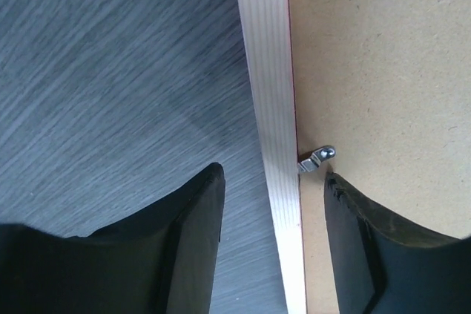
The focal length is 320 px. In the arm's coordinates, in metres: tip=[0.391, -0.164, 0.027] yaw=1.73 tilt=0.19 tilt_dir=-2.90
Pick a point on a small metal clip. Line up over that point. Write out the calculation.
Small metal clip: pixel (323, 154)
Going straight down, the gripper lands at: (274, 170)
Error right in the picture ≈ 0.023 m
Error up in the picture ≈ 0.007 m
Picture right, in the arm's axes = (cos(yaw), sin(yaw)) = (cos(1.73), sin(1.73)) = (-0.159, 0.987)
Picture up, in the arm's axes = (-sin(yaw), cos(yaw)) = (-0.987, -0.159)
Move = error right × picture right + error up × picture up = 0.023 × (-0.159, 0.987) + 0.007 × (-0.987, -0.159) = (-0.011, 0.022) m
Goal = tip + move = (0.391, -0.164) + (-0.011, 0.022) = (0.380, -0.142) m
Length of the move = √((-0.011)² + 0.022²) = 0.025 m
Lined up before moving (within 0.02 m)? 0.025 ≥ 0.02, so no
